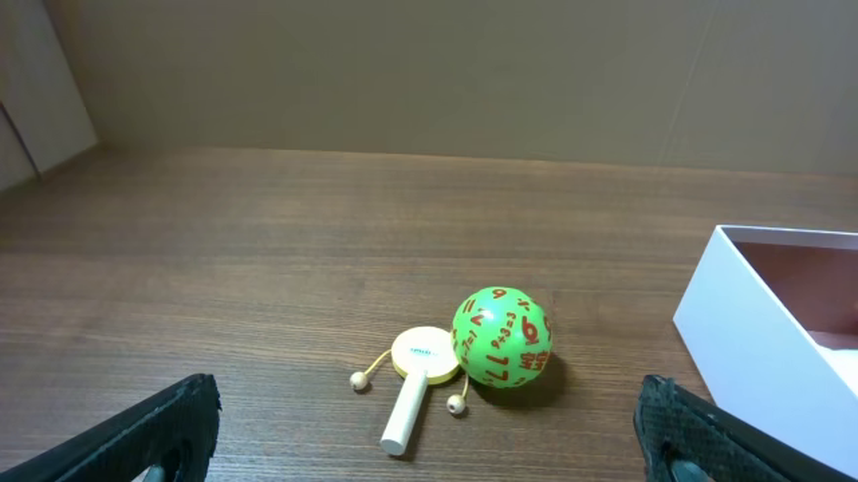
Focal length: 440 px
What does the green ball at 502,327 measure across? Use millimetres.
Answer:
61 mm.
